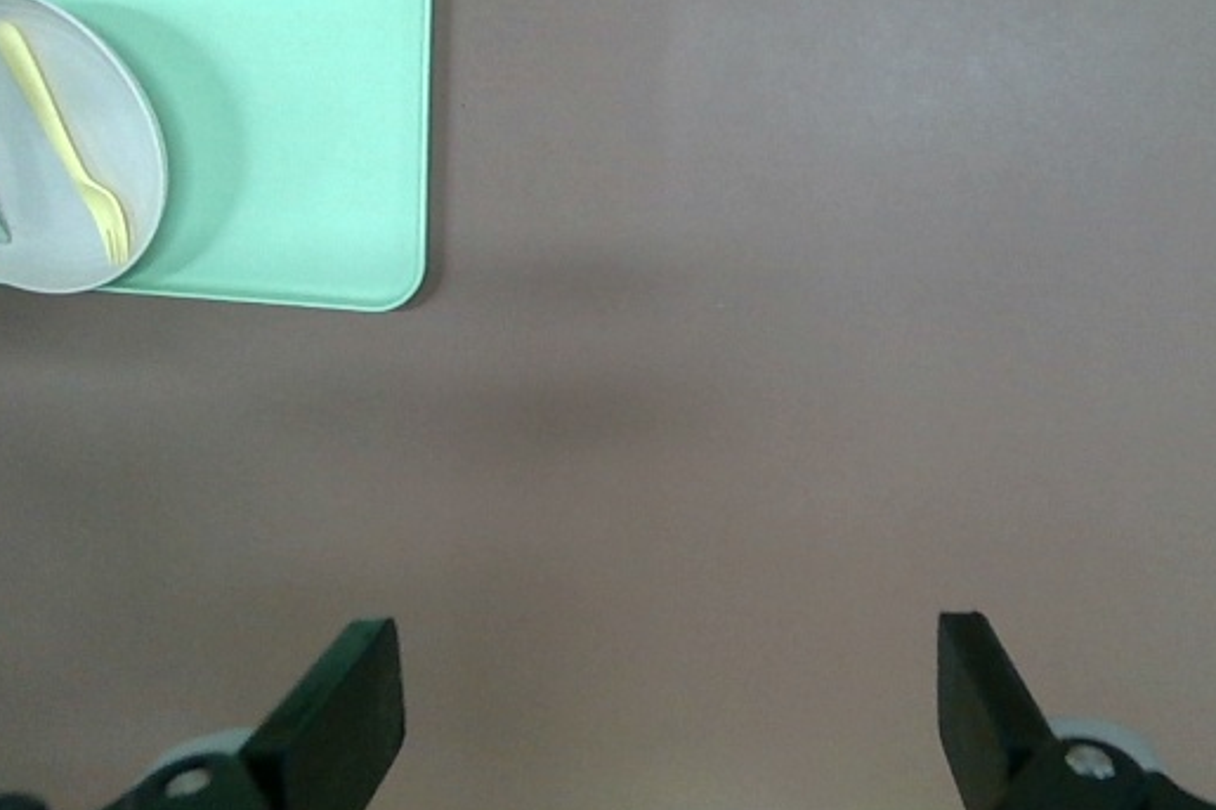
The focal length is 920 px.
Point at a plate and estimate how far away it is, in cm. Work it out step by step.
Position in the image: (41, 197)
Edge pixels: (69, 15), (69, 291)
Span in the image = 291 - 15 = 276 px
Actual span ≈ 17.9 cm
Distance from the camera = focal length × actual span / span in the image = 920 × 17.9 / 276 = 59.7 cm
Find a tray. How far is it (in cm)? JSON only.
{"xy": [275, 83], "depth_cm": 59.4}
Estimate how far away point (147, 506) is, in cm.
65.1
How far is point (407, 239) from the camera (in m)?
0.61
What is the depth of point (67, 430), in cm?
64.3
